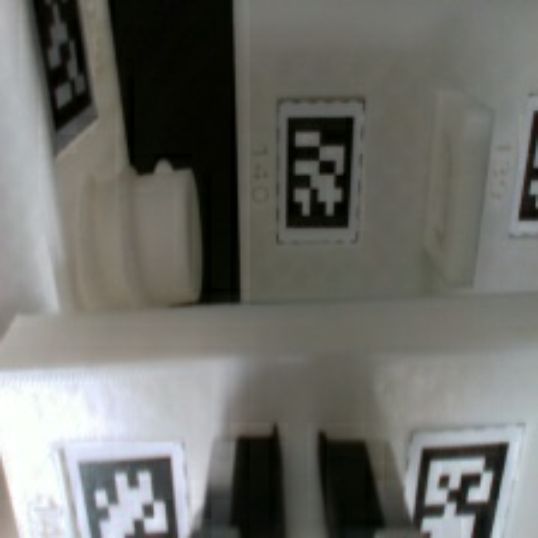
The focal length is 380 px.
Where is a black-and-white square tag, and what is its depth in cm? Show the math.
Location: (320, 142)
Opposite edges: (279, 171), (359, 171)
Size in pixels = 359 - 279 = 80 px
Real size ≈ 2.4 cm
Distance from the camera = focal length · real size / size in pixels = 380 · 2.4 / 80 = 11.4 cm
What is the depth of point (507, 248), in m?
0.121
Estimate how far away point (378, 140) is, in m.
0.113
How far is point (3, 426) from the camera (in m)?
0.074
